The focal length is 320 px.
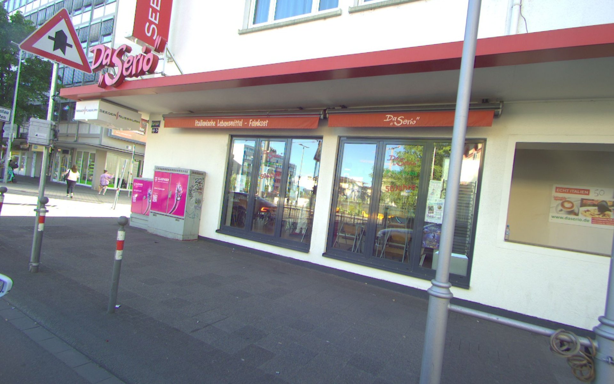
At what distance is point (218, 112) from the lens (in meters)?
8.13

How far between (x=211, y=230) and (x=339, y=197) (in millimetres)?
3527

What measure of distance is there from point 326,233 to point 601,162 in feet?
17.6

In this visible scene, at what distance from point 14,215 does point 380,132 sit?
393 inches

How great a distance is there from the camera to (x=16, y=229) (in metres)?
6.94

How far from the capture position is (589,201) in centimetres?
602

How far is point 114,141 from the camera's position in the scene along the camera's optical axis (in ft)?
82.3

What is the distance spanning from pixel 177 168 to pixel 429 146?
6.58 m

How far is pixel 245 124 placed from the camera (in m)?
7.15

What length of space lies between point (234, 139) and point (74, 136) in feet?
85.2

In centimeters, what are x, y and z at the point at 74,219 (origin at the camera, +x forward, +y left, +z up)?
(927, 687, -54)

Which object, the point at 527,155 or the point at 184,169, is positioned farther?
the point at 184,169

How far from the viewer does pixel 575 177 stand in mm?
6162

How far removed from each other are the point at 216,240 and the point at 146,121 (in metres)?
5.67

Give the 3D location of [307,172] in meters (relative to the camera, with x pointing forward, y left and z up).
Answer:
(16.89, 0.03, 1.47)

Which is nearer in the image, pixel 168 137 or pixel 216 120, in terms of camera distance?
pixel 216 120

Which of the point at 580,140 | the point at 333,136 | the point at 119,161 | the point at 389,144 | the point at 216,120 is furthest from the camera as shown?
the point at 119,161

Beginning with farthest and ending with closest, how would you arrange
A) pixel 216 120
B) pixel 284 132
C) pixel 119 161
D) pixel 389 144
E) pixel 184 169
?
pixel 119 161, pixel 184 169, pixel 216 120, pixel 284 132, pixel 389 144

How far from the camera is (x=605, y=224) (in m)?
5.90

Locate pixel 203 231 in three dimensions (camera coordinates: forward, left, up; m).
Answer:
(8.15, 2.70, -0.76)

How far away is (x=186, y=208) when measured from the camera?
306 inches

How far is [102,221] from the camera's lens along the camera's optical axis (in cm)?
956
